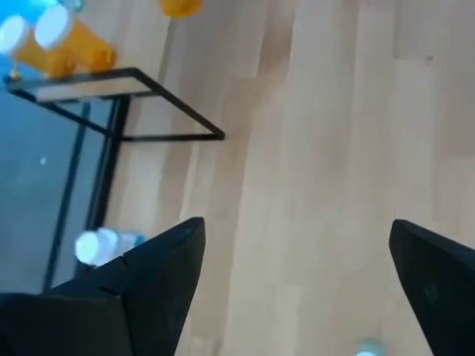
Question: To approach the small bottle at pixel x=104, y=243 from its side facing toward the gripper, should you come in from the left or right, in the camera's view?
Answer: Right.

Question: Which way, left or right, would I slide the gripper in a photo edit to move it toward the small bottle at pixel x=104, y=243?
Answer: Left.

